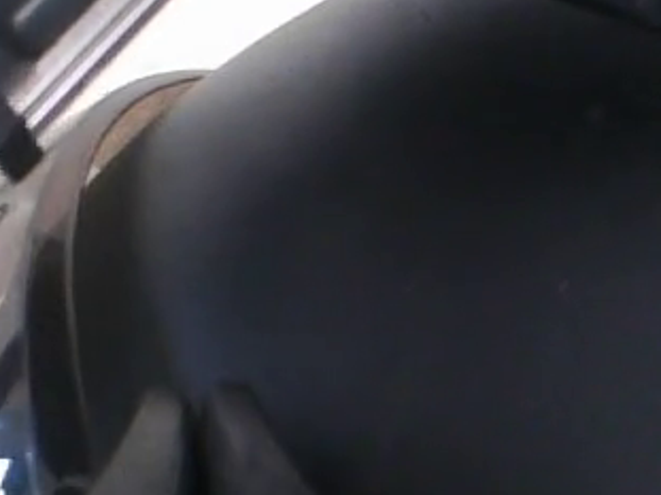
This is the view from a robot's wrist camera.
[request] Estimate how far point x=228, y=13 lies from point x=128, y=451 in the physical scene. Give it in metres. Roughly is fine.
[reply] roughly 0.48 metres
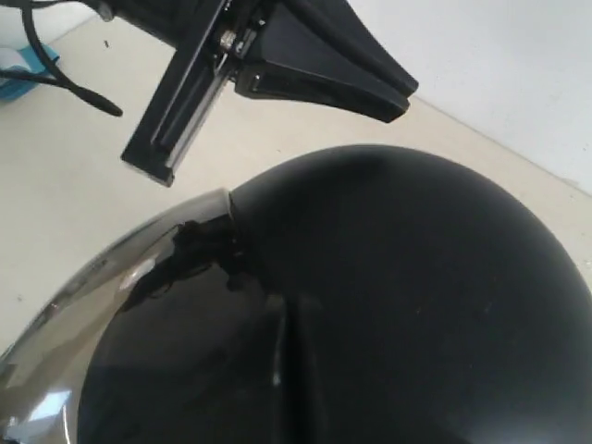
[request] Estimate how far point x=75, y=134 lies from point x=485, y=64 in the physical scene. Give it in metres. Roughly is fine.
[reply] roughly 0.54 metres
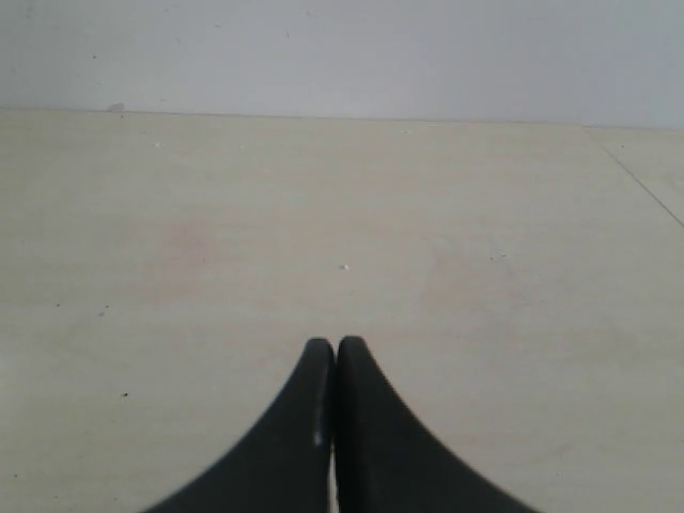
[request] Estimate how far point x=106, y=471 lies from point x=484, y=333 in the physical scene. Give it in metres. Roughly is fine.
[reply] roughly 0.25 metres
